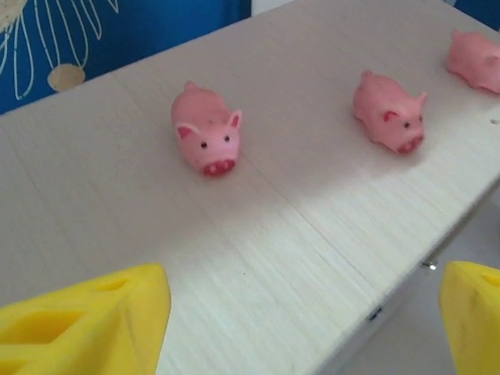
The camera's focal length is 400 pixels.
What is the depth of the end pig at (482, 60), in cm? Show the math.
Real size: about 3.2 cm
Edge pixels: (478, 86), (486, 38)
Size in the image = sqrt((486 - 478)^2 + (86 - 38)^2) = 49 px
Depth = focal length * real size / size in the image = 400 * 3.2 / 49 = 26.1 cm
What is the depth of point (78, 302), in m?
0.072
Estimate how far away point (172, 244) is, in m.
0.173
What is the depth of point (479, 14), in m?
0.699
